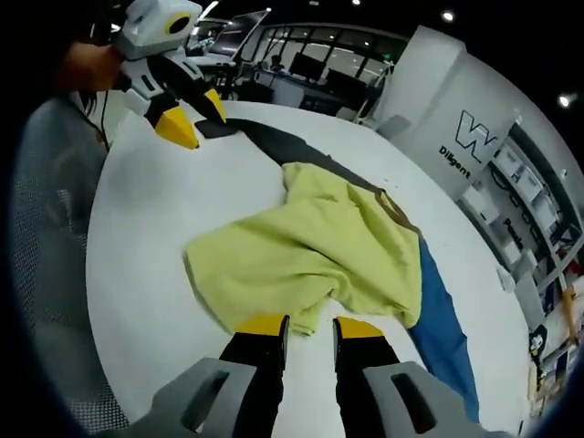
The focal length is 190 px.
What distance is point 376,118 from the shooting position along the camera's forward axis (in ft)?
6.92

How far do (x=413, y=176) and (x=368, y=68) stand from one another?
134.30 inches

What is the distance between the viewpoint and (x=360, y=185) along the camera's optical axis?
1.199ft

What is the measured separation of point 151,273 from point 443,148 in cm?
281.1

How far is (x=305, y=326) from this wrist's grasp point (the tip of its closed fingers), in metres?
0.03

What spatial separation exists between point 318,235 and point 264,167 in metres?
0.16

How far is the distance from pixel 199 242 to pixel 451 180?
271.9 centimetres

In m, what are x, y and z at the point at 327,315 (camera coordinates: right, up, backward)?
(0.023, -0.082, -0.168)

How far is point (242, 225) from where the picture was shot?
0.19 m

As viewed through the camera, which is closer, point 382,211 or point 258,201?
point 258,201

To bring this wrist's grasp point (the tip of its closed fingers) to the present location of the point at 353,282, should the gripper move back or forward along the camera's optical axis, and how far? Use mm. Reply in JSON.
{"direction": "forward", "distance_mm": 61}

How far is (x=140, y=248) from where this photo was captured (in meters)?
0.14

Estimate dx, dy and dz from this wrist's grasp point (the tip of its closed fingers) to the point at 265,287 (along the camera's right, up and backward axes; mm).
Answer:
(-41, 8, -18)

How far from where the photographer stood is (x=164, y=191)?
18.8cm

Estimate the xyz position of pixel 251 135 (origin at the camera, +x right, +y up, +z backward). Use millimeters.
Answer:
(-104, 187, -348)

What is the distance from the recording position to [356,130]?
0.76 m

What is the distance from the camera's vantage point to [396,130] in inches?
70.82

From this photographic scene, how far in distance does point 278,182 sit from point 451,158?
8.521 ft

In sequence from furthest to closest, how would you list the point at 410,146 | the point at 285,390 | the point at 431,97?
the point at 410,146 → the point at 431,97 → the point at 285,390

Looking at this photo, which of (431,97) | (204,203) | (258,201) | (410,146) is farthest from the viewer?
(410,146)

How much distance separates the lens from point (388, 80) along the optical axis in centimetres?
175.7

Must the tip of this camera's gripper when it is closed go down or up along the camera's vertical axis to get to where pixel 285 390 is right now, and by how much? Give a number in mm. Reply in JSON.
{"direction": "down", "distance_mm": 69}

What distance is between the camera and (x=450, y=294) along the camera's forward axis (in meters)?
0.26

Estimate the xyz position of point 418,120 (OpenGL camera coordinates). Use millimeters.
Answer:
(1407, 1309, -1773)

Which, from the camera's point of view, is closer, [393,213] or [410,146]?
[393,213]

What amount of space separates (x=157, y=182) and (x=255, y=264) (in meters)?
0.17

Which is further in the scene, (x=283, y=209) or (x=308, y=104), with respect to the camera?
(x=308, y=104)
